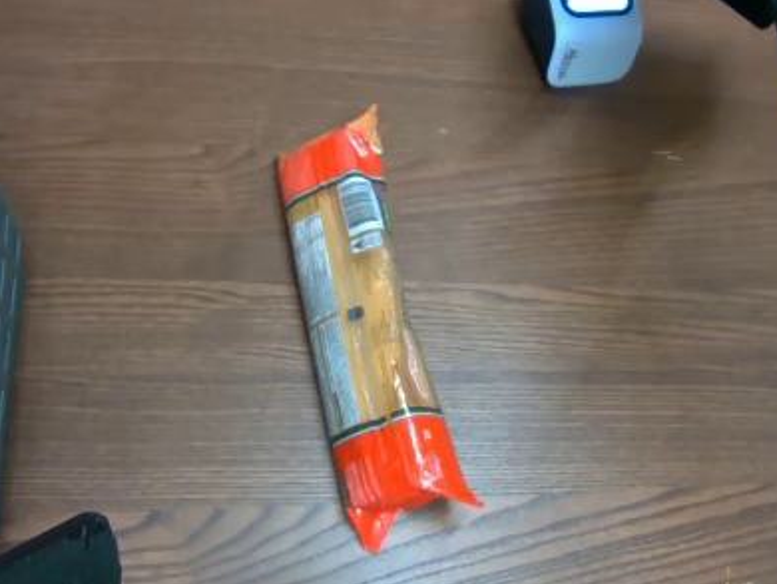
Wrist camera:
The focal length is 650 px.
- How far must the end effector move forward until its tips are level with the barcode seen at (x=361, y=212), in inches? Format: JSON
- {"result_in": 14.4}
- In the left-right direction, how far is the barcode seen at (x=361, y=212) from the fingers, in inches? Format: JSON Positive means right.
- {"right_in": -2.3}
